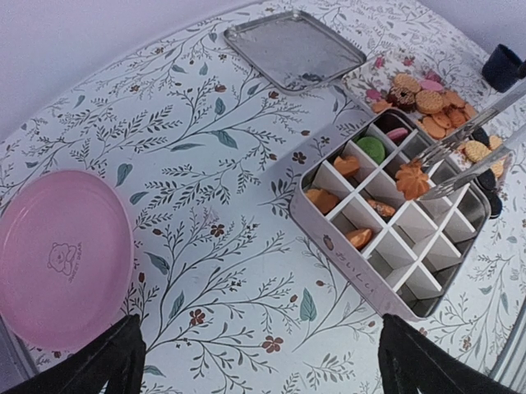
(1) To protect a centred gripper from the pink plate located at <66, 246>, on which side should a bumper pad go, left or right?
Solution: Left.
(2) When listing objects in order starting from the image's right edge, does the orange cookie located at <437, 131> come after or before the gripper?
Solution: Before.
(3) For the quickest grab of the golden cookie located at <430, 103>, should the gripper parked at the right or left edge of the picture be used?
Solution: Right.
